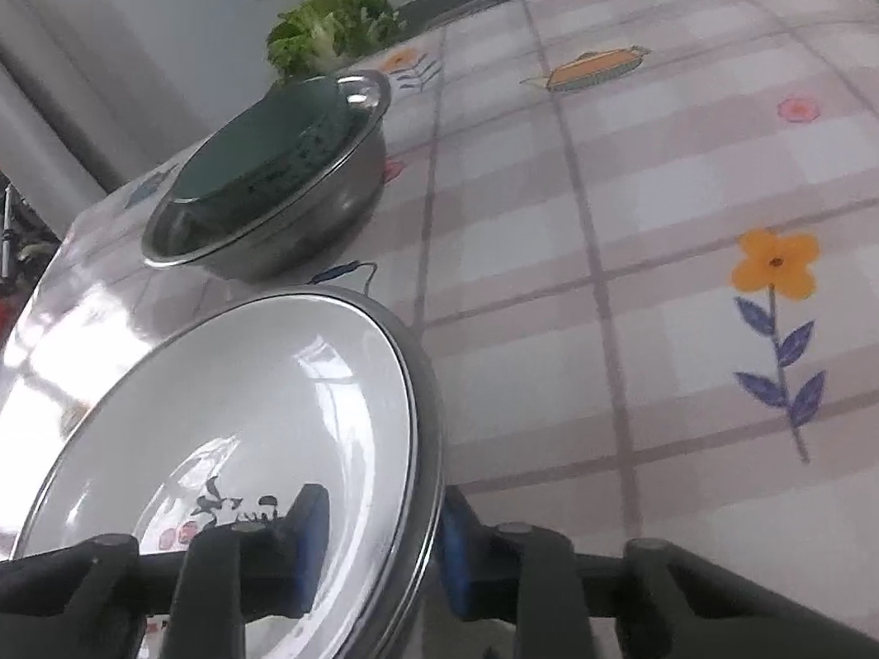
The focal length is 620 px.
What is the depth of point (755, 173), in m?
0.202
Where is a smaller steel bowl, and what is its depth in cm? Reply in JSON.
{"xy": [342, 192], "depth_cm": 29.4}
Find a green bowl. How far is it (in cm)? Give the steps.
Location: (309, 120)
Edges: (189, 211), (344, 95)
Size in pixels = sqrt((344 - 189)^2 + (211 - 95)^2) = 194 px
Actual size ≈ 10.2 cm
Distance = focal length * actual size / size in pixels = 620 * 10.2 / 194 = 32.6 cm
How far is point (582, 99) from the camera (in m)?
0.296
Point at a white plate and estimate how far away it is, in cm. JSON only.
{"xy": [291, 389], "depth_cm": 20.0}
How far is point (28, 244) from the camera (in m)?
2.111
